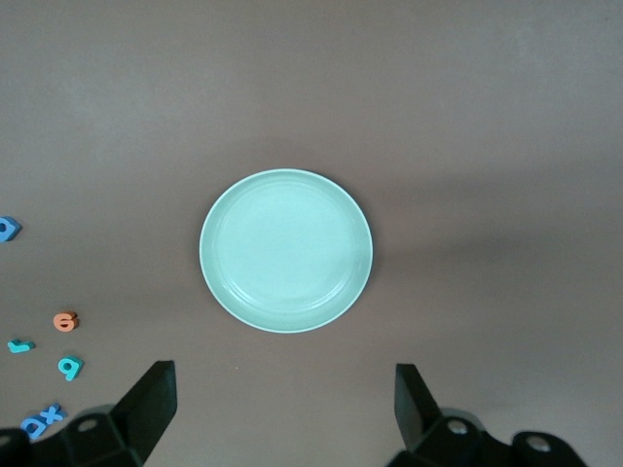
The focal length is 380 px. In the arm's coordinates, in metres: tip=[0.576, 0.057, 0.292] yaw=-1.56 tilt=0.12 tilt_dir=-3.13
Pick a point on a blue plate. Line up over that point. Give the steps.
Blue plate: pixel (286, 240)
Spot straight below the gripper: (302, 227)
Offset right in the picture: about -0.019 m
Offset up in the picture: about -0.017 m
Picture right, in the arm's axes = (cos(yaw), sin(yaw)) = (cos(-1.56), sin(-1.56)) = (0.011, -1.000)
Picture up, in the arm's axes = (-sin(yaw), cos(yaw)) = (1.000, 0.011)
Move = offset right * picture right + offset up * picture up = -0.019 * (0.011, -1.000) + (-0.017) * (1.000, 0.011) = (-0.017, 0.019) m
New position = tip + move = (0.576, 0.057) + (-0.017, 0.019) = (0.559, 0.076) m
Distance to move = sqrt((-0.017)^2 + 0.019^2) = 0.025 m
Lined up before the move (within 0.02 m)? 0.025 >= 0.02, so no
